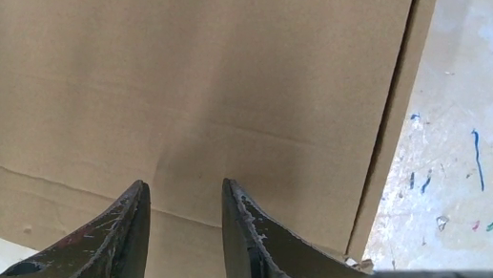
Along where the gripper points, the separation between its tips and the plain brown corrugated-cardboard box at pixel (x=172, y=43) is 1.6in.
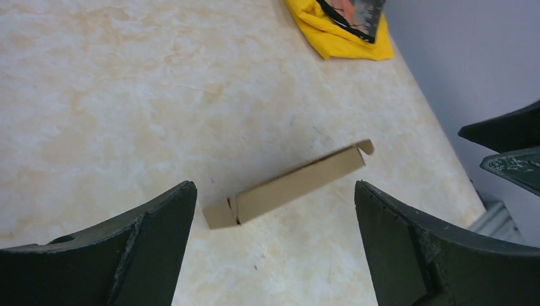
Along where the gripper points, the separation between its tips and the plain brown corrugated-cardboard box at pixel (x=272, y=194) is 3.3in.
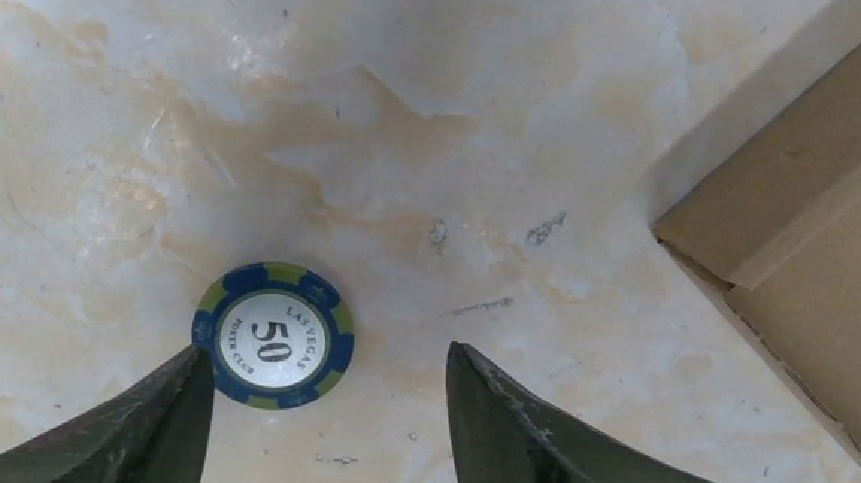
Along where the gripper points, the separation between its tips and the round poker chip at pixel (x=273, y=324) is 0.4in.
